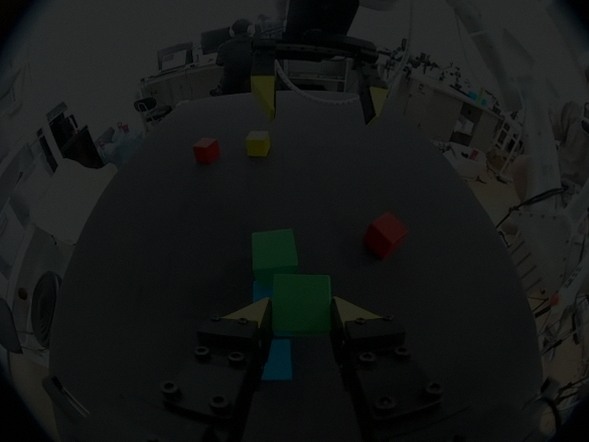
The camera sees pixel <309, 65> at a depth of 2.115 m.
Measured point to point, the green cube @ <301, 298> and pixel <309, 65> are 2.817 m apart.
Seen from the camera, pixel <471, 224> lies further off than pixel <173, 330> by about 0.085 m.
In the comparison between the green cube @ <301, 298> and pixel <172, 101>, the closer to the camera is the green cube @ <301, 298>.
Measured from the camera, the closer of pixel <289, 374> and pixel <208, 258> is pixel <289, 374>.
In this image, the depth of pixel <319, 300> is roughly 0.101 m.
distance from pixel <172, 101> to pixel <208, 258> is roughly 2.873 m
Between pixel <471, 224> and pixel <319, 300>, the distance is 0.290 m.
